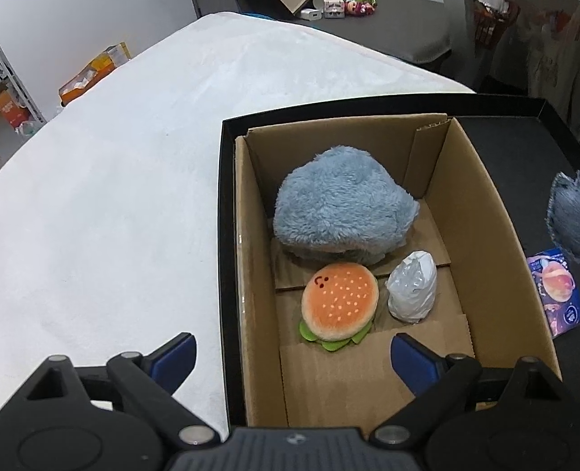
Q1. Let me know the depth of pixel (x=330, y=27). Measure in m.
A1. 0.590 m

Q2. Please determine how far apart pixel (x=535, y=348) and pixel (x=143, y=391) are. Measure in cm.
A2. 18.4 cm

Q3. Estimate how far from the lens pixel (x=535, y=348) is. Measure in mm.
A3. 137 mm

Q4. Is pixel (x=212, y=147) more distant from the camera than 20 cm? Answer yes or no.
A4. yes

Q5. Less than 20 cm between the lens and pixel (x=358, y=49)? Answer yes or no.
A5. no

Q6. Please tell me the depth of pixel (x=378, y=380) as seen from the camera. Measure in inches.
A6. 8.1 in

